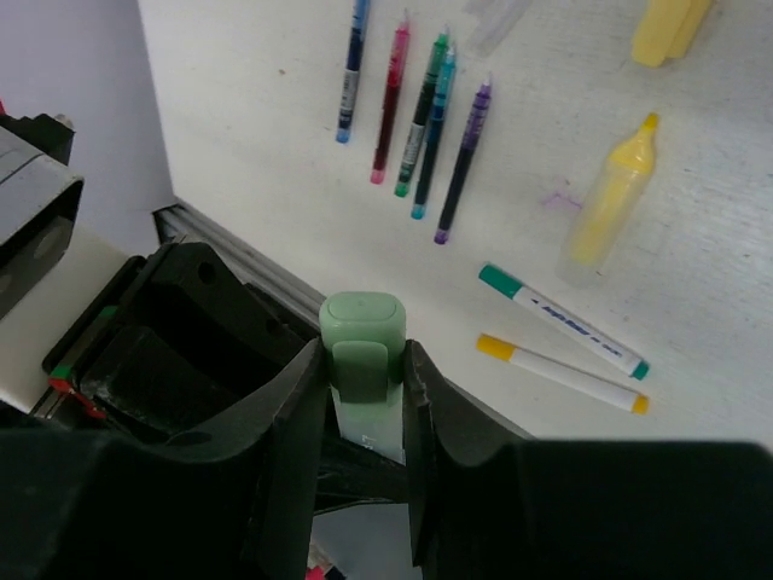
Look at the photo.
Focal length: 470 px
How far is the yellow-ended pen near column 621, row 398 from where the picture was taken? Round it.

around 30 centimetres

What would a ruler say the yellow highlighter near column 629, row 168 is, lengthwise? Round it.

around 11 centimetres

